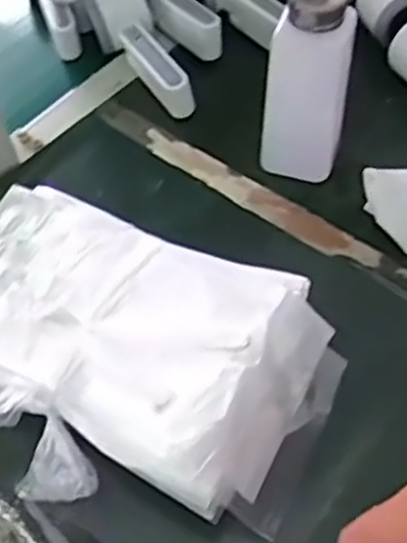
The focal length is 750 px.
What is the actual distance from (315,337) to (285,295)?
36mm

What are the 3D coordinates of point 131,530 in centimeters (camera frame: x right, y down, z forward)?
(-4.5, 16.1, 47.6)

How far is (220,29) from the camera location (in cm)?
68.8

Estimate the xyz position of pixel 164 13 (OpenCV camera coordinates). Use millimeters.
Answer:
(-37, -247, 708)

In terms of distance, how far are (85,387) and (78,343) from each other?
29mm

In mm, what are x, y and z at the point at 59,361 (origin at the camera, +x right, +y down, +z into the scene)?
(-91, 56, 473)

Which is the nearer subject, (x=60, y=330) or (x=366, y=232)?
(x=60, y=330)

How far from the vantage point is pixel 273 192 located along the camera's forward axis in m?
0.619

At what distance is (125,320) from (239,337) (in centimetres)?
7.3

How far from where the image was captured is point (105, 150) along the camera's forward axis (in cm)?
65.6

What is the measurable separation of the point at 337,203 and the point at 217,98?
0.173 metres

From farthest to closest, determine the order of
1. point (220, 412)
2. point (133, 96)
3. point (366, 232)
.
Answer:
point (133, 96), point (366, 232), point (220, 412)

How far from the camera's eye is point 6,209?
0.543m

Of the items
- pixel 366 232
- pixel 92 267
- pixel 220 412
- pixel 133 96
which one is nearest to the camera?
pixel 220 412

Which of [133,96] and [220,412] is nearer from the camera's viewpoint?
[220,412]

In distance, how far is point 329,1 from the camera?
50.6 cm

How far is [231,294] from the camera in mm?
500

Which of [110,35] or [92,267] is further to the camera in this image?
[110,35]

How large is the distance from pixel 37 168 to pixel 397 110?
322 mm

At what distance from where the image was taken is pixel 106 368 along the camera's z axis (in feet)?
1.535

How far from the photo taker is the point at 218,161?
0.644 m

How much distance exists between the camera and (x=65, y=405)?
46.6 centimetres

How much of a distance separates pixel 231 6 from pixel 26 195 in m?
0.311
